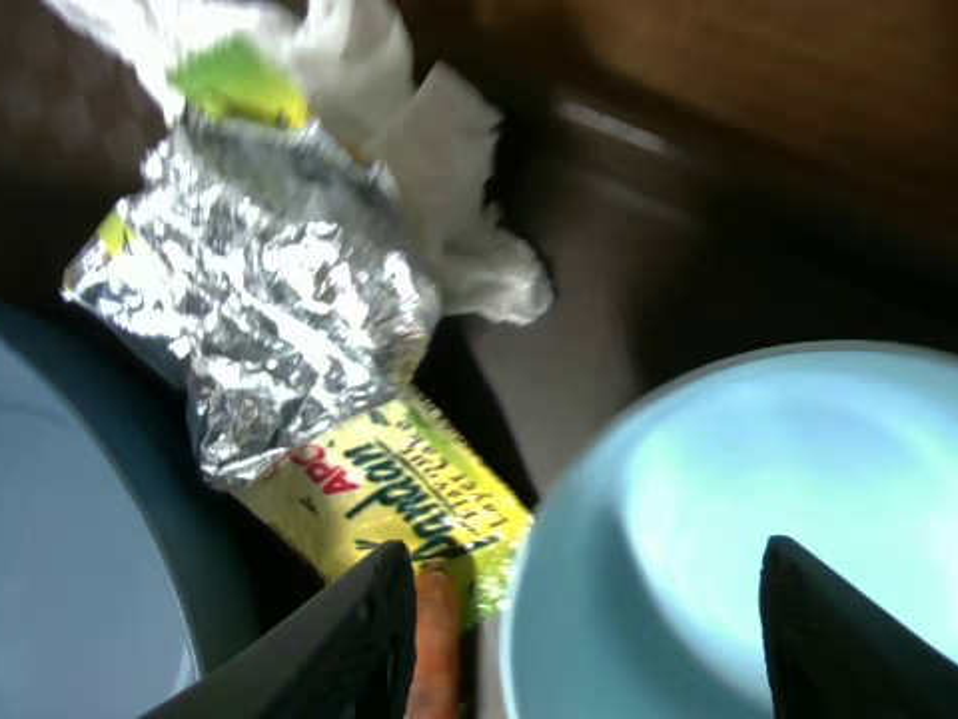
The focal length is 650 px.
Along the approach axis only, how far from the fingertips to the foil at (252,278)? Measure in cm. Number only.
5.1
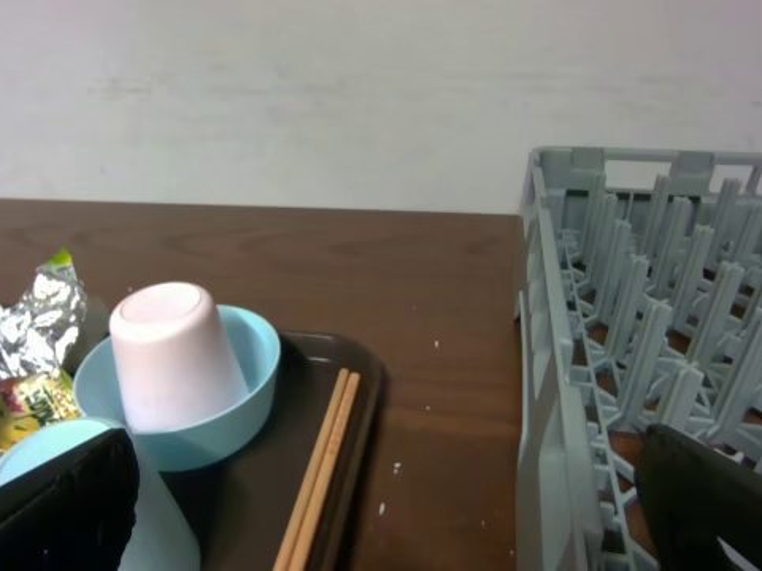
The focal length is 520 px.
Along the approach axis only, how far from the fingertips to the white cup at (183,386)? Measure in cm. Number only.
15.9
